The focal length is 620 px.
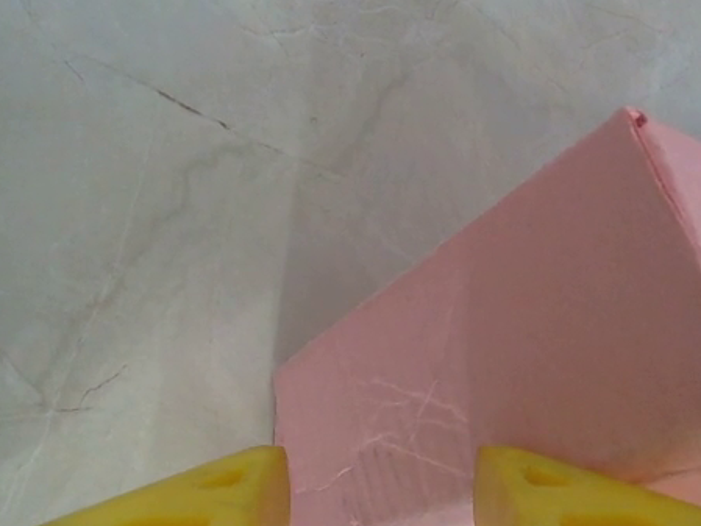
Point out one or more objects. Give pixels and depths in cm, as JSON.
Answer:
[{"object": "raised end wall", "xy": [542, 342], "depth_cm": 8.4}]

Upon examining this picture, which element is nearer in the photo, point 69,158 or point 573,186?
point 573,186

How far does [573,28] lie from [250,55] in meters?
0.136

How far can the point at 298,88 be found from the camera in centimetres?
15.5

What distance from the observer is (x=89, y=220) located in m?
0.126

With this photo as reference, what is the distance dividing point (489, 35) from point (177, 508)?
0.572 ft

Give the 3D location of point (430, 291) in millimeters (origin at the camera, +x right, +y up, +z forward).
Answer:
(14, -5, 104)

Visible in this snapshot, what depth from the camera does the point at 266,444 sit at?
0.146 meters

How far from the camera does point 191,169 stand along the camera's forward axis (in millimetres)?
139

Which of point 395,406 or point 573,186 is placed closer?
point 573,186

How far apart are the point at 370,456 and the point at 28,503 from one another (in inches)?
2.57

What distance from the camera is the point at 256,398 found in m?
0.145

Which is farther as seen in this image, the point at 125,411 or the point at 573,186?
the point at 125,411

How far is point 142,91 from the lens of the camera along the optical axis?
5.25 inches

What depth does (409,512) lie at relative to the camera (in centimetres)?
10.4

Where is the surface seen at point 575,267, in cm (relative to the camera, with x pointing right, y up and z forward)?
(3.0, -0.1, 8.2)

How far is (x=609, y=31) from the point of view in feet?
0.777

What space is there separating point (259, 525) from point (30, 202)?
0.265 feet
